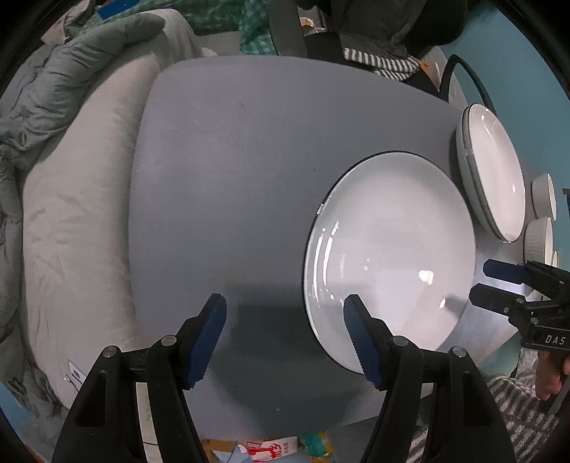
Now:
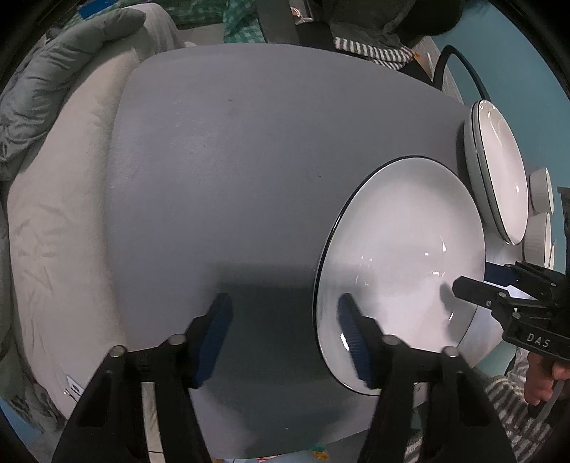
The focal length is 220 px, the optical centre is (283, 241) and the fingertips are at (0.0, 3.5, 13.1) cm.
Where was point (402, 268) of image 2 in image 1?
[388, 256]
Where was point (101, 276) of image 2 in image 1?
[113, 265]
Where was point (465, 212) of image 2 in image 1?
[452, 207]
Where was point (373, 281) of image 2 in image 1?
[360, 266]
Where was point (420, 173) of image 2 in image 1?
[404, 168]
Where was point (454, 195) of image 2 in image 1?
[440, 191]
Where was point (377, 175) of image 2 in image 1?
[359, 167]
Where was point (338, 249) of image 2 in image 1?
[326, 234]
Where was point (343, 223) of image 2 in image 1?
[328, 210]
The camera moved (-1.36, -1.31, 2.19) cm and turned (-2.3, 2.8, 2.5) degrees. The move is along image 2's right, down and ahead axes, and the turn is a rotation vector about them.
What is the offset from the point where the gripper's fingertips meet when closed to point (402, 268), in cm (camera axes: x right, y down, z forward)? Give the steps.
Match in image 1: (388, 256)
Lens distortion: too large to triangulate
Depth ≈ 14.3 cm
Right of the camera ≈ 8.7 cm
Down from the camera ≈ 2.0 cm
From the fingertips = (right, down, depth) - fingertips = (8.7, 2.0, 14.3) - (0.0, 3.5, 13.1) = (8.7, -1.5, 1.2) cm
If I closed now, would that point be between the fingertips? no
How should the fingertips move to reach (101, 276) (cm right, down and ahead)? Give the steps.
Match in image 1: (113, 265)
Lens distortion: too large to triangulate
Depth ≈ 11.1 cm
Right of the camera ≈ -12.6 cm
Down from the camera ≈ 2.4 cm
From the fingertips = (right, down, depth) - fingertips = (-12.6, 2.4, 11.1) - (0.0, 3.5, 13.1) = (-12.6, -1.1, -2.0) cm
If I closed now, would that point be between the fingertips? no
